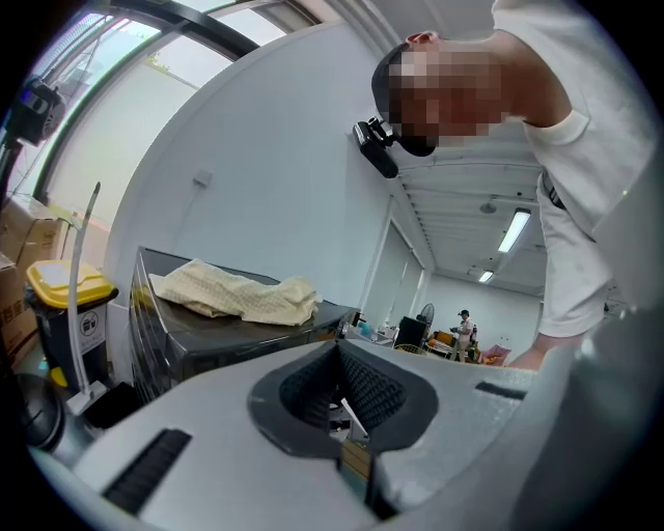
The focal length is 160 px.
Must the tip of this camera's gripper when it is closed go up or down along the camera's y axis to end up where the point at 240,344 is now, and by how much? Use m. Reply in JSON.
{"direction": "down", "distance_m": 0.036}

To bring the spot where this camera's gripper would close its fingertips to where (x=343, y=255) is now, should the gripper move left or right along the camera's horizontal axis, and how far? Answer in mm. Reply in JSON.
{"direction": "right", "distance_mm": 105}

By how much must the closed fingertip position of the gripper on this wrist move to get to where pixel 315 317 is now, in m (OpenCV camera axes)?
(-0.050, 0.077, 0.248)

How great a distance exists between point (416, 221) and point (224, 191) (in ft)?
10.597

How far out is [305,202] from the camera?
1227 millimetres

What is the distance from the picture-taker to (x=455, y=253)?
11.821ft

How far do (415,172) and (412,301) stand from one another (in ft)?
14.205

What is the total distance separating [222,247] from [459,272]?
6.372 m

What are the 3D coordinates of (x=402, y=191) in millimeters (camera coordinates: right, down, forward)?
(1091, -1145, 2252)

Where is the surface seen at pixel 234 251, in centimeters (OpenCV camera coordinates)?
(-63.6, -7.5, 91.3)

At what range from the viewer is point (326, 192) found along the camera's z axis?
1.356m

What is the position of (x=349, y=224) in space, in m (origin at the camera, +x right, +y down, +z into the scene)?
(0.168, -0.416, 1.654)

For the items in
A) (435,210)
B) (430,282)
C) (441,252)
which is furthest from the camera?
(430,282)

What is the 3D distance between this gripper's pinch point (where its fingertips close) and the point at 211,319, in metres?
0.179

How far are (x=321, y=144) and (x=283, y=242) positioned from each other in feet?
3.103

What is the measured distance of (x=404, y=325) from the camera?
246.8 centimetres

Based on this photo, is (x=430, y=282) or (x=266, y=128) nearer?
(x=266, y=128)

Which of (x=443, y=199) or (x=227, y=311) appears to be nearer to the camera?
(x=227, y=311)

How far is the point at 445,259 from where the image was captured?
4292mm

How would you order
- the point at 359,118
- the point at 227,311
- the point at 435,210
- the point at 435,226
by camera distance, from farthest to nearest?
the point at 435,226 > the point at 435,210 > the point at 359,118 > the point at 227,311

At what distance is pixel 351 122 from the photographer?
4.593 feet

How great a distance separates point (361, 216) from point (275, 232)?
1.084 meters

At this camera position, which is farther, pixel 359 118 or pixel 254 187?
pixel 359 118

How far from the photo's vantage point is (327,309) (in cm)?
49.6

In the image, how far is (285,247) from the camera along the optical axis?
1.175 m

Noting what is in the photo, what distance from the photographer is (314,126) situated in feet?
3.660

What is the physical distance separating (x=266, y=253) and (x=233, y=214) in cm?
34.6
